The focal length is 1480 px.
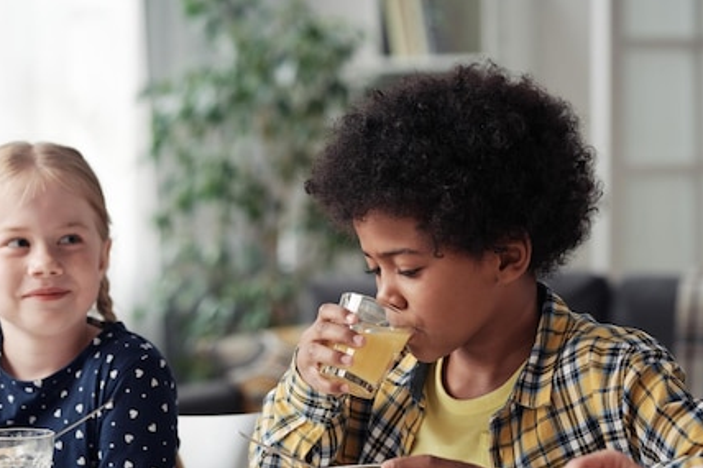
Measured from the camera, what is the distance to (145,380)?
2142mm

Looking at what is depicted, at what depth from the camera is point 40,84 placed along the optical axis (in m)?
5.24

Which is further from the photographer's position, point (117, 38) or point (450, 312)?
point (117, 38)

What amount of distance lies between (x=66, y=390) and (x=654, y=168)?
3.64 meters

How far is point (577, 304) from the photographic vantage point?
413 centimetres

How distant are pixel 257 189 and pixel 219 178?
0.17m

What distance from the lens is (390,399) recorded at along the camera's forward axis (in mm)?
2073

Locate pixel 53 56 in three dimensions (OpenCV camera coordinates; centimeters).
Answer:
(-107, -64, 532)

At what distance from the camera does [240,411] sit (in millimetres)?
4228

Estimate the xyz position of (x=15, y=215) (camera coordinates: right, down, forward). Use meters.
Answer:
(-0.50, -0.03, 2.20)

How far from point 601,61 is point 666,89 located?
0.26 m

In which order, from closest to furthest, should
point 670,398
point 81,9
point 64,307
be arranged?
point 670,398 → point 64,307 → point 81,9

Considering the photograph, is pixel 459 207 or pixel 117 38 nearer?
pixel 459 207

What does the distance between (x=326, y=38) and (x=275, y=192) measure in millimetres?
766

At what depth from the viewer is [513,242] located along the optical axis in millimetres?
2036

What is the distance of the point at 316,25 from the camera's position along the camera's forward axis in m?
5.51

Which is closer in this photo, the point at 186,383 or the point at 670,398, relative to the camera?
the point at 670,398

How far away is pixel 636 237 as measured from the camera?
18.0ft

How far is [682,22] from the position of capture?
5448mm

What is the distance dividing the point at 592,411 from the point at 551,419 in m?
0.07

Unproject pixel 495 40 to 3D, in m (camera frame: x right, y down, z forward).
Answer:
(0.56, -0.75, 5.80)

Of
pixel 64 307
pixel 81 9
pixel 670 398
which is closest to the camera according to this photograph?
pixel 670 398

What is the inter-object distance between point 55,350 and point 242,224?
12.5 ft
